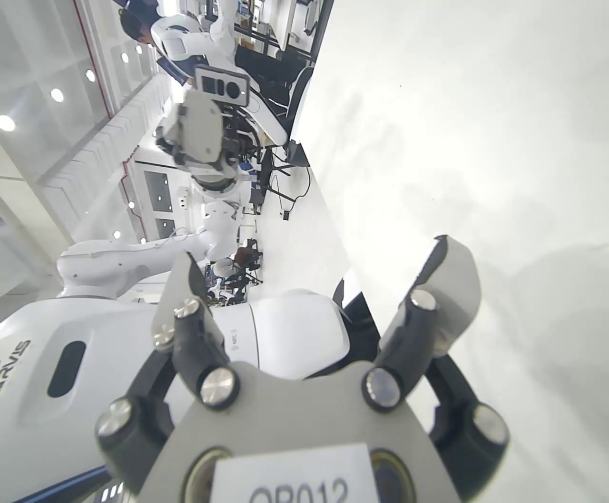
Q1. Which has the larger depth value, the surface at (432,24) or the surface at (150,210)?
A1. the surface at (150,210)

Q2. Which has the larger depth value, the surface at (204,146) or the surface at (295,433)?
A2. the surface at (204,146)

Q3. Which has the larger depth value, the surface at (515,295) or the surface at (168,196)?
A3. the surface at (168,196)

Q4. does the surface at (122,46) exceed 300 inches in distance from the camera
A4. no

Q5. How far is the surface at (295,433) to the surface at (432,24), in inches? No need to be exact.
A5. ~12 inches

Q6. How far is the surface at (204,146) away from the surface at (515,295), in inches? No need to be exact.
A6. ~11 inches

